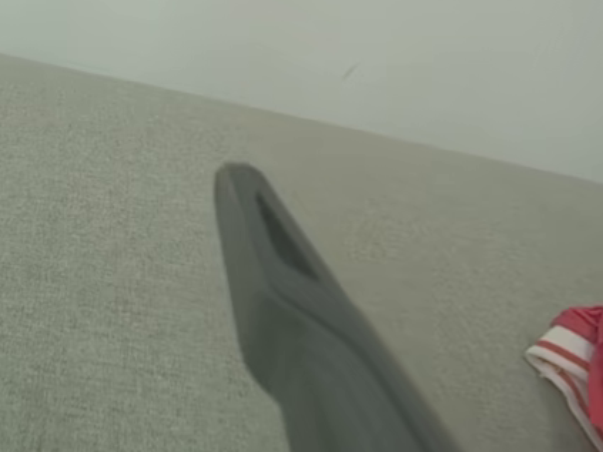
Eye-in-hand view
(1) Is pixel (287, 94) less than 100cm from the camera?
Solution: yep
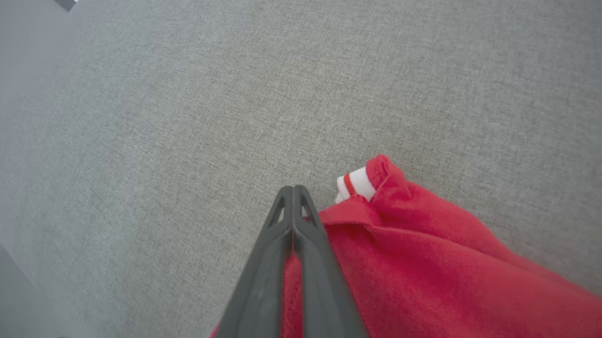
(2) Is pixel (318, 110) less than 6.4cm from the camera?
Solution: nope
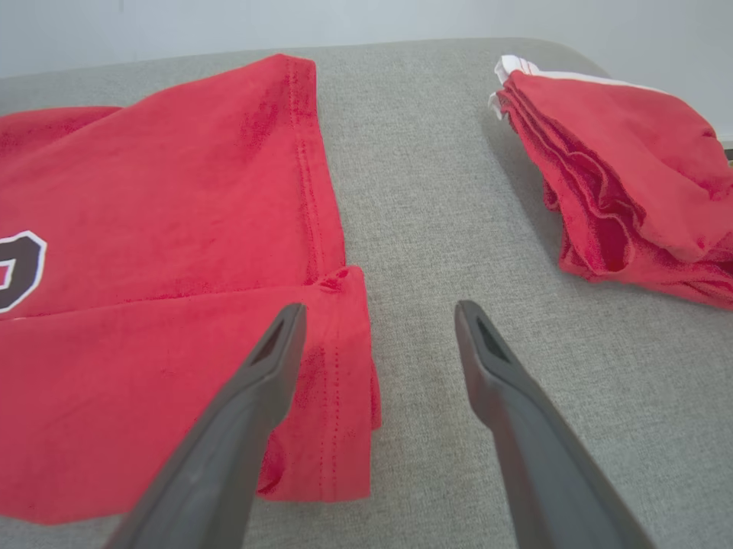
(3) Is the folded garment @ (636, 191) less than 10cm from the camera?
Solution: nope
